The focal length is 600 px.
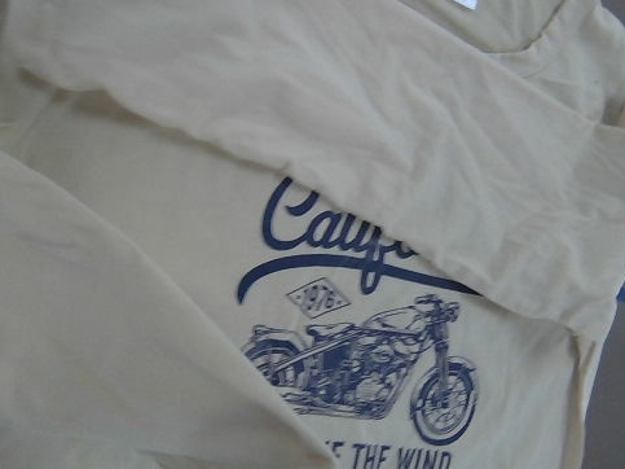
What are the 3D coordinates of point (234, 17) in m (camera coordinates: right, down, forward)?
(-0.037, -0.105, 0.286)

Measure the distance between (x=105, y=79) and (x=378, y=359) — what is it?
0.704ft

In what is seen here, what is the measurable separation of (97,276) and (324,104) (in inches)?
6.37

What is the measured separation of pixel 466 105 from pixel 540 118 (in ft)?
0.201

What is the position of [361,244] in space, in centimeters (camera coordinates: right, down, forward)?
(2.8, 0.5, 34.3)

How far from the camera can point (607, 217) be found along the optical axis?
1.322 ft

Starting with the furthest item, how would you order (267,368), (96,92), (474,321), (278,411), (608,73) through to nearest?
(608,73)
(474,321)
(267,368)
(96,92)
(278,411)

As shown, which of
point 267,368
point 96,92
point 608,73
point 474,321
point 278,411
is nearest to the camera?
point 278,411

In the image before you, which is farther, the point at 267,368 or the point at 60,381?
the point at 267,368

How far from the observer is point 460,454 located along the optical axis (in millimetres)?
393

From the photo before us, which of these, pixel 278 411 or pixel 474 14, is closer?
pixel 278 411

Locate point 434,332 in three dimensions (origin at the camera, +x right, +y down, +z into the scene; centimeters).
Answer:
(7.4, 5.9, 37.1)

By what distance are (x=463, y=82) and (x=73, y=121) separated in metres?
0.222

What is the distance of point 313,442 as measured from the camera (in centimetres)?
18.4

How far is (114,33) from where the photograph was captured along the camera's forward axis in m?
0.259

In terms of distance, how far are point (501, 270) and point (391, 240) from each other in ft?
0.256

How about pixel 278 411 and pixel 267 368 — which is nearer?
pixel 278 411

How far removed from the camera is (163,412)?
0.648 ft

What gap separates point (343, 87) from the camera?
0.320 meters

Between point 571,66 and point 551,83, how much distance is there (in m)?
0.021

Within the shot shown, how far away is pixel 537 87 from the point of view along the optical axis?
388 millimetres

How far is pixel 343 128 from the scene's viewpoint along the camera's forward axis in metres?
0.322

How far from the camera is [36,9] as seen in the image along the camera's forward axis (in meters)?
0.243
